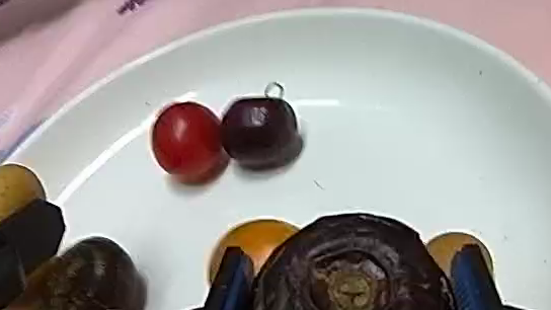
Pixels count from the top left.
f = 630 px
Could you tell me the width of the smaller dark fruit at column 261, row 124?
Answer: 31 millimetres
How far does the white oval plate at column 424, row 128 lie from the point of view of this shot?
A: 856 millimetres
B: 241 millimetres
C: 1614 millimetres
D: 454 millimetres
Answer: B
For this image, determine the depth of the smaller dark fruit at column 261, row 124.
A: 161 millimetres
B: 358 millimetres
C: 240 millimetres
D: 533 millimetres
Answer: C
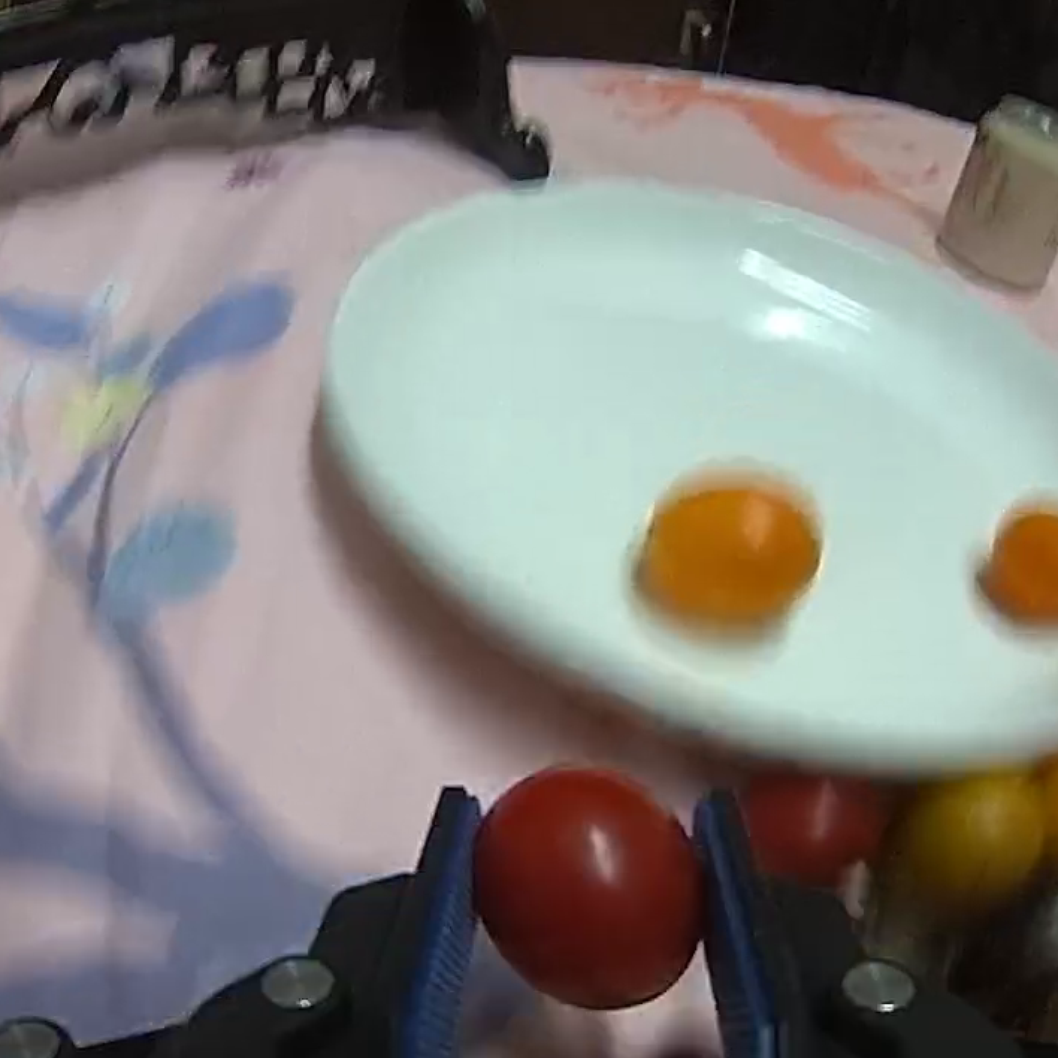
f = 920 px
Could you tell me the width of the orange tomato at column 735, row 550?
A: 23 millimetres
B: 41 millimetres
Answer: B
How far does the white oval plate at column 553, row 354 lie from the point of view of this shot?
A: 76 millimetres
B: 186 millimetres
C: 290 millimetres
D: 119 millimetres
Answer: C
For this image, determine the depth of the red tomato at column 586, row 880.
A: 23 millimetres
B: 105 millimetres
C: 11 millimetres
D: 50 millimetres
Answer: B
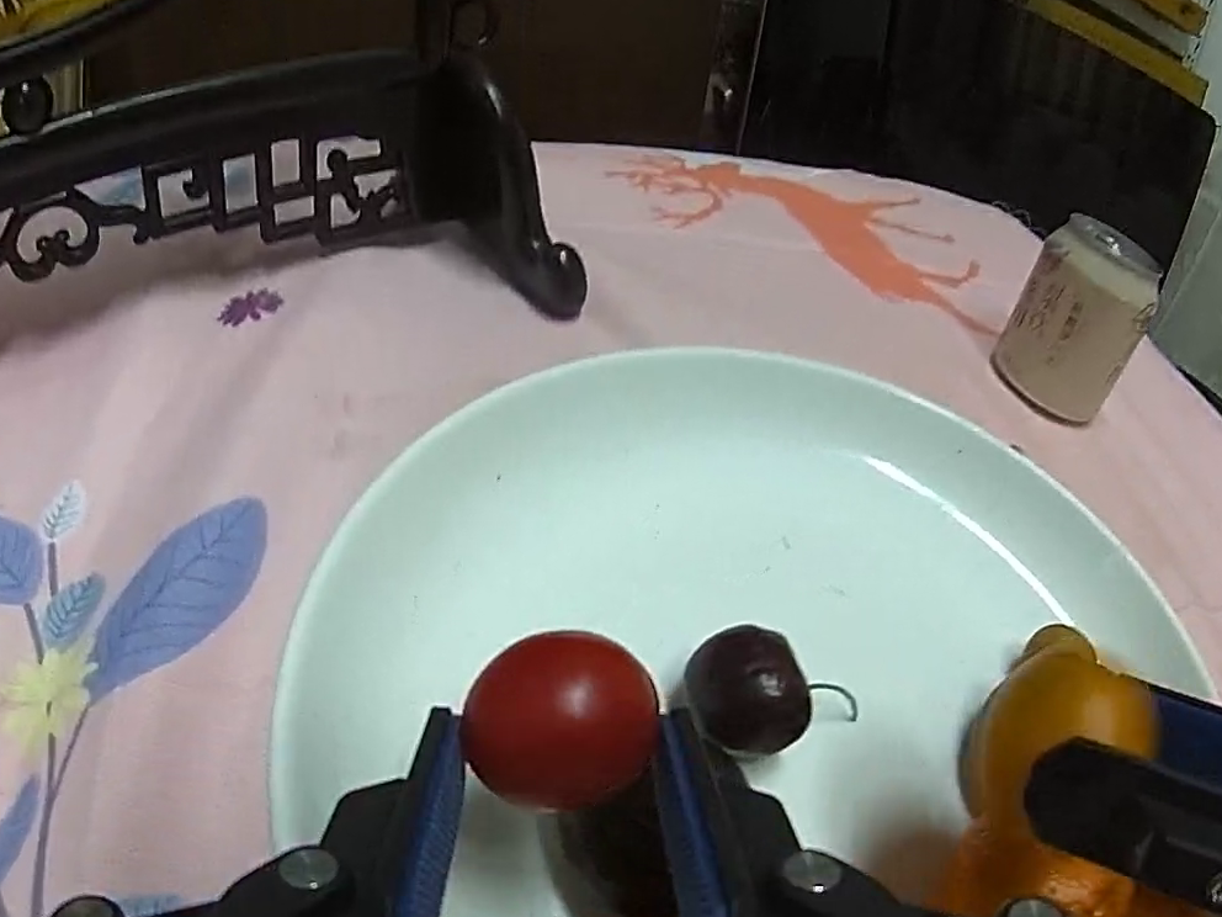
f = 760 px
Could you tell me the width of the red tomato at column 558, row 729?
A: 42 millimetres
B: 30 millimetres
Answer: B
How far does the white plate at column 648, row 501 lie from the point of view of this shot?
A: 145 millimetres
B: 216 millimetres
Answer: B
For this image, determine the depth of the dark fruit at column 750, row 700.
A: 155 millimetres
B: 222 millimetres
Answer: A
